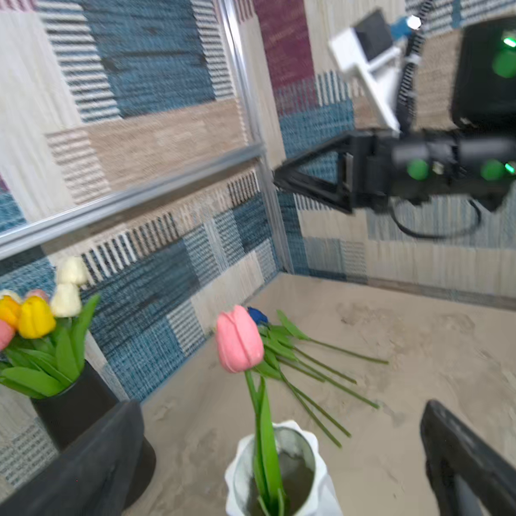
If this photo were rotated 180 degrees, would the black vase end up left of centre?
No.
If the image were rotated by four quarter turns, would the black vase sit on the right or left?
Left.
